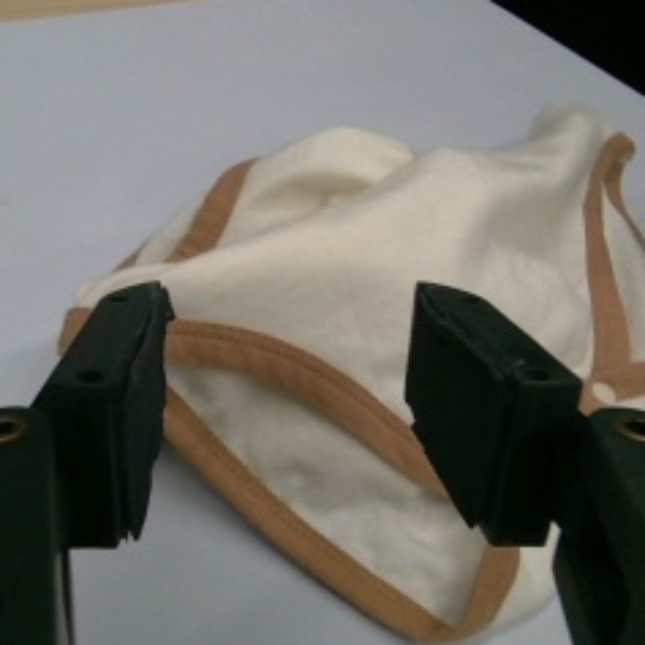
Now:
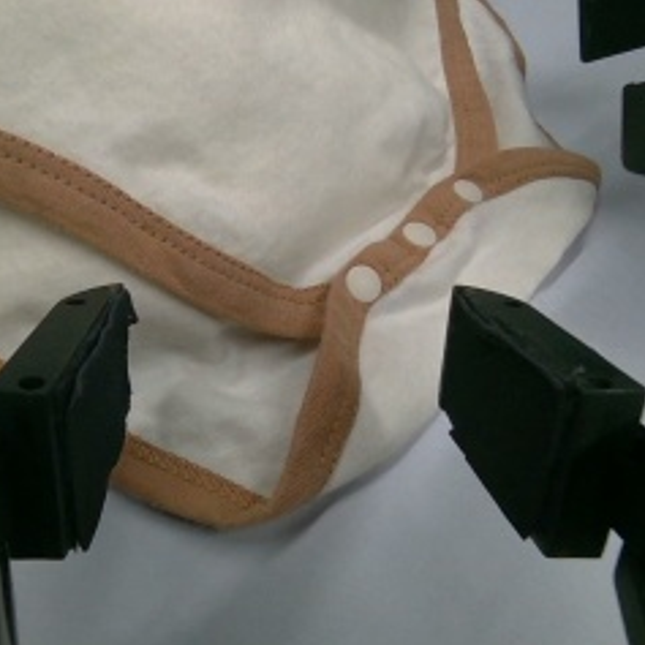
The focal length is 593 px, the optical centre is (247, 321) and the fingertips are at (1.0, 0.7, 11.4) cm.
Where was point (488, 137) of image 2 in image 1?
[622, 344]
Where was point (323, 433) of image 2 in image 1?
[494, 585]
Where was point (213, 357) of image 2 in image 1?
[409, 509]
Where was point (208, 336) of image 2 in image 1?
[410, 495]
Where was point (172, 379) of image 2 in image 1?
[381, 522]
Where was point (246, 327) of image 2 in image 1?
[434, 491]
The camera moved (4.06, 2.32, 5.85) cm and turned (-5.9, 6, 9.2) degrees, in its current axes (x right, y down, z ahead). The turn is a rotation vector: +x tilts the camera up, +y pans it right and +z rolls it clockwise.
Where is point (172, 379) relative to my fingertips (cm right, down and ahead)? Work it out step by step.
In image 1: (381, 522)
Lens distortion: small
Corrected for the turn = (381, 522) rotated by (5.9, -6, -9.2) degrees = (339, 435)
Shift in x = 339 - 172 = 167 px
Pixels from centre = 339 - 247 = 92 px
Depth = (focal length · move right - pixels from centre · move ahead) / shift = (593 · 4.06 - 92 · 5.85) / 167 = (2407.58 - 538.2) / 167 = 1869.38 / 167 = 11.2 cm
Right of the camera = (x - centre x) · depth / focal length = (172 - 247) · 11.2 / 593 = -1.4 cm
Down from the camera = (y - centre y) · depth / focal length = (379 - 321) · 11.2 / 593 = 1.1 cm
From the fingertips = (right, down, depth) - fingertips = (-1.4, 1.1, 11.2) - (1.0, 0.7, 11.4) = (-2.4, 0.4, -0.2) cm
Would closing now pinch that exact spot? maybe
